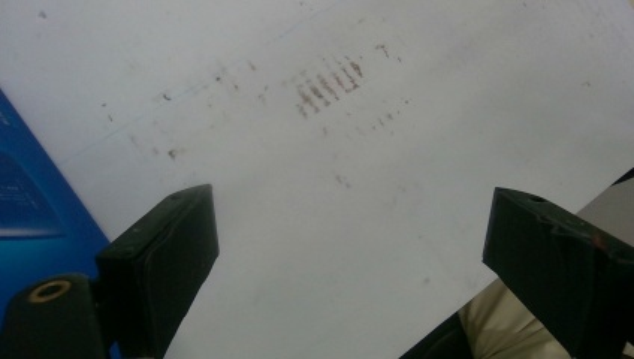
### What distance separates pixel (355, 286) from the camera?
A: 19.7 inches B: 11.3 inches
B

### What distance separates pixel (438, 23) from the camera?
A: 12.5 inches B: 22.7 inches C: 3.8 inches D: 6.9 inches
A

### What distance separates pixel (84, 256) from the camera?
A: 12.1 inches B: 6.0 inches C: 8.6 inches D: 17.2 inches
C

